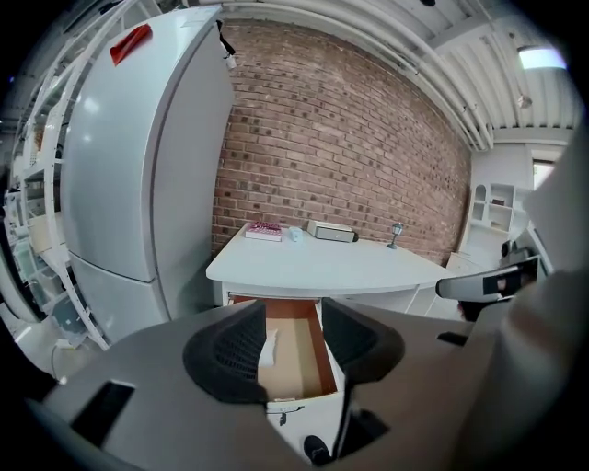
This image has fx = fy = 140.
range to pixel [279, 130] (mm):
739
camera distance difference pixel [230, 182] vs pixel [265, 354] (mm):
435
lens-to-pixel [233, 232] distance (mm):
849
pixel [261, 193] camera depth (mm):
822
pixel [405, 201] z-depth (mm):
1048
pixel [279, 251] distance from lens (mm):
494
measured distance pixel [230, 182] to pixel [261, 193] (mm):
202
